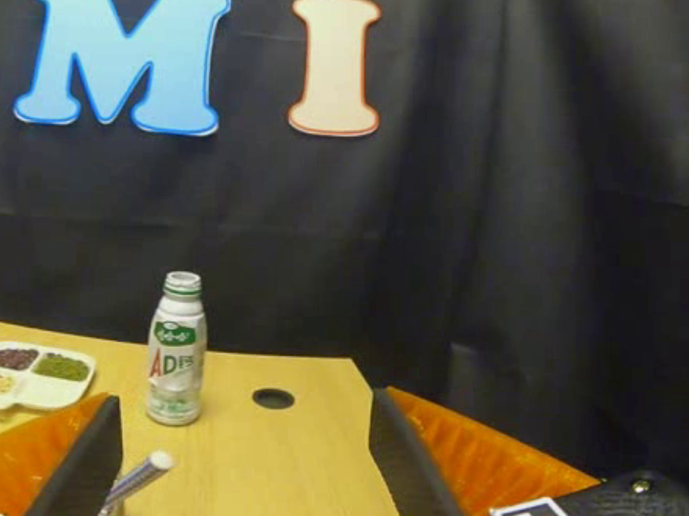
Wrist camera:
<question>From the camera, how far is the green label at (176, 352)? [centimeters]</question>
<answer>50.0 cm.</answer>
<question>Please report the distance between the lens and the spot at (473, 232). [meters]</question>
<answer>0.948 m.</answer>
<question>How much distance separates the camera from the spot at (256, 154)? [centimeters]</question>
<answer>85.7 cm.</answer>
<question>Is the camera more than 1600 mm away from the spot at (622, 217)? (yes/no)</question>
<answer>No.</answer>
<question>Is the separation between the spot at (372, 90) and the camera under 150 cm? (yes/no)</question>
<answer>Yes.</answer>
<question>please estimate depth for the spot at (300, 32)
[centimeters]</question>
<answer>83.7 cm.</answer>
